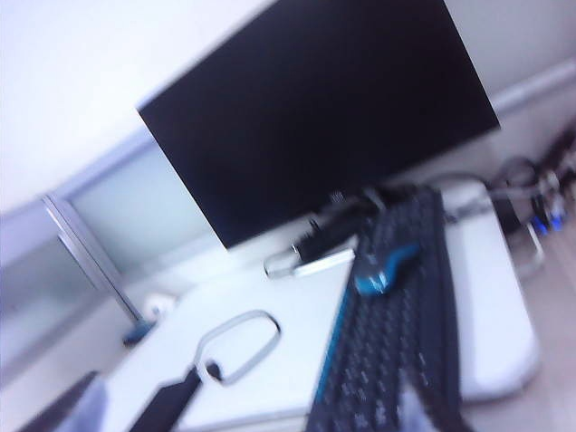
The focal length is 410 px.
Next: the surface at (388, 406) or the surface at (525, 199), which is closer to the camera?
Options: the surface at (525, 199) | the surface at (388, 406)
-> the surface at (388, 406)
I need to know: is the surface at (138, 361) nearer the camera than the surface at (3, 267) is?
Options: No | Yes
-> Yes
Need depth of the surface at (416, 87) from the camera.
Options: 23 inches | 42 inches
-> 23 inches
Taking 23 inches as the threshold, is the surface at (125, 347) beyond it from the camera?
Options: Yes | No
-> Yes
